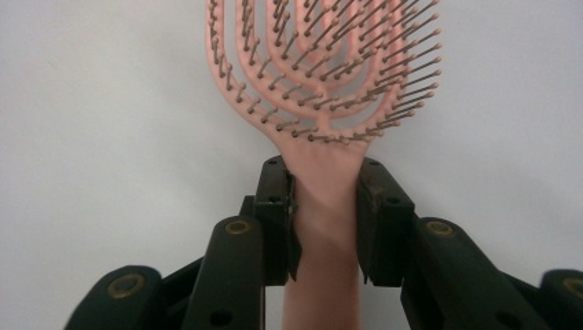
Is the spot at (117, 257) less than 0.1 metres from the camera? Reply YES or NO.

NO

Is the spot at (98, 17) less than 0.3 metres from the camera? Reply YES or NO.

YES

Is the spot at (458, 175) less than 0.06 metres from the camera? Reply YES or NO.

NO

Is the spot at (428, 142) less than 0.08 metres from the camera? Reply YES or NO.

NO

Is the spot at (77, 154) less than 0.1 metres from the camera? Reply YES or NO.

NO

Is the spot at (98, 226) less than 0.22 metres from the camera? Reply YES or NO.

YES

